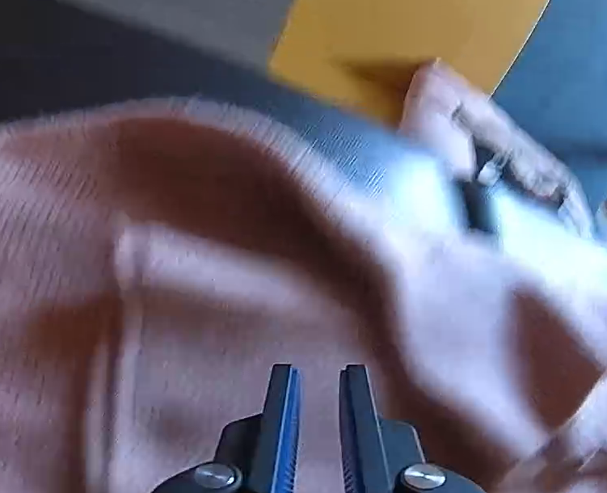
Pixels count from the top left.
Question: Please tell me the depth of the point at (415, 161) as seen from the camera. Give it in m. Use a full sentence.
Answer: The point at (415, 161) is at a depth of 0.349 m.

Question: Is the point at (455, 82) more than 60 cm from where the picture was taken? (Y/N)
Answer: Y

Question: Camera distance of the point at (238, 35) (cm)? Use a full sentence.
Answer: Relative to the camera, the point at (238, 35) sits at a depth of 76.0 cm.

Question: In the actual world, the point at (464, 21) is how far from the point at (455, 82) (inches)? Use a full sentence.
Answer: The estimated distance from the point at (455, 82) to the point at (464, 21) is 4.3 in.

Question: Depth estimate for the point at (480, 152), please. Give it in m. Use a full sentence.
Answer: The point at (480, 152) lies at roughly 0.719 m from the camera.

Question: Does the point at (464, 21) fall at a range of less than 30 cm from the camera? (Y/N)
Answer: N

